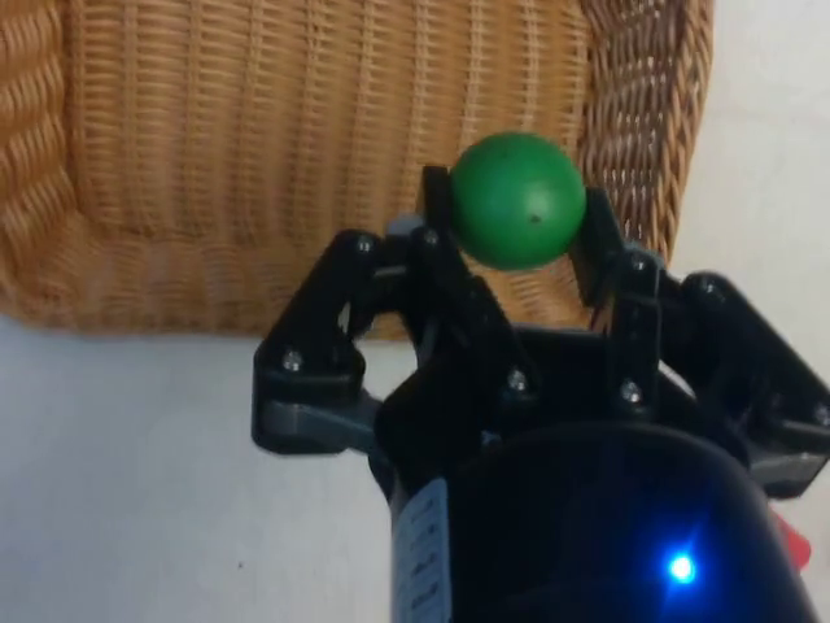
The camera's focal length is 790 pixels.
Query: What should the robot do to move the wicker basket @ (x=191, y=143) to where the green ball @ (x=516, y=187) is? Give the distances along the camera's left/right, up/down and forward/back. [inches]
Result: right 5.1; down 1.9; back 6.2
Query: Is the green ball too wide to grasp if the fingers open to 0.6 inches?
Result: yes
